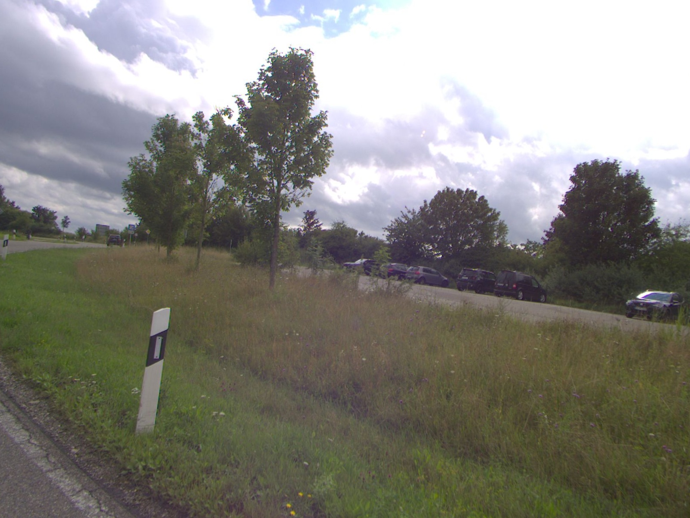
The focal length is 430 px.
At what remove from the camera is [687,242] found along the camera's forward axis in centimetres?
2943

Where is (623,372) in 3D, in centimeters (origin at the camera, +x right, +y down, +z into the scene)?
(394, 154, 580)

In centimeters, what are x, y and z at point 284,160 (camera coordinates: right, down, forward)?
(-158, -248, 1135)

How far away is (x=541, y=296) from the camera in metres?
28.6

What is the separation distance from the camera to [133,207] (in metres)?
23.1

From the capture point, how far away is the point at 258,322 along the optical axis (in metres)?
8.52

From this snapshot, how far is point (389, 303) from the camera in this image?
1066cm

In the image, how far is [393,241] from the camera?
50464mm

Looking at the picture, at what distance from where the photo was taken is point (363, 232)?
57.0 metres

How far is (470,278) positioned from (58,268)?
23581 mm

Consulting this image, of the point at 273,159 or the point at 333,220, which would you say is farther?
the point at 333,220

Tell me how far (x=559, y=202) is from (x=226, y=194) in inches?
1061

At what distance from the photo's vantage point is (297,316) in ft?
30.6

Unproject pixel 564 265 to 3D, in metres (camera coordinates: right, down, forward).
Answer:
(17.40, 0.50, 32.94)

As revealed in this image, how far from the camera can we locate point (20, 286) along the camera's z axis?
34.1 feet

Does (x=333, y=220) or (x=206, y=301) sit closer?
(x=206, y=301)

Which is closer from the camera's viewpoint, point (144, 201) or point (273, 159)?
point (273, 159)

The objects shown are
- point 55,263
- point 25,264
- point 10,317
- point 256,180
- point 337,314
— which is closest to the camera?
point 10,317

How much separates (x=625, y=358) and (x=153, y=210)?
2295 cm

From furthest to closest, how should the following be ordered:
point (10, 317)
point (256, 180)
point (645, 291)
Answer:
1. point (645, 291)
2. point (256, 180)
3. point (10, 317)

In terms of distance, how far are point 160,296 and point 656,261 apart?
1298 inches

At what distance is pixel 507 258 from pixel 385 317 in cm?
3076

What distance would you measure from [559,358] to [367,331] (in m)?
3.37
